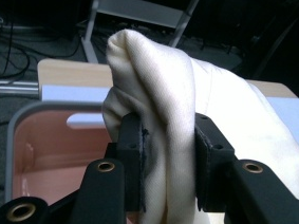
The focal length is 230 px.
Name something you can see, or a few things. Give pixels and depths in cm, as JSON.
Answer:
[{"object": "garment", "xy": [169, 148], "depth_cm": 8.8}]

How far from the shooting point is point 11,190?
0.520ft

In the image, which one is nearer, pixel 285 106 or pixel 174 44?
pixel 285 106

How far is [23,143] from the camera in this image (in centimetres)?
22.5

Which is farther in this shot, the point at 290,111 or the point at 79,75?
the point at 290,111

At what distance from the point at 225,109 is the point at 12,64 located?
4.680 feet

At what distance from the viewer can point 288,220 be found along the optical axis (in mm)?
50

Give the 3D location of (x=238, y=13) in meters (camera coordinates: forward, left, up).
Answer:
(2.411, -0.922, 1.027)

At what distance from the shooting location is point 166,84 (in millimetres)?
90

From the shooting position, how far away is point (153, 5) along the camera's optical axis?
5.634 feet

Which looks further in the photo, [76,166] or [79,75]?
[79,75]

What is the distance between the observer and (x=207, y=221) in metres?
0.088

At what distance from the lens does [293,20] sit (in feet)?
4.922

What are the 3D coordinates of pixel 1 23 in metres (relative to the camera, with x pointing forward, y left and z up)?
(1.325, 0.867, 0.517)

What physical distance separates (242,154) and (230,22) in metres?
2.663

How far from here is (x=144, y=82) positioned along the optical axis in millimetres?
94

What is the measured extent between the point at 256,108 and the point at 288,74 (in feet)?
5.200

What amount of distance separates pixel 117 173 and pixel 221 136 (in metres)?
0.040
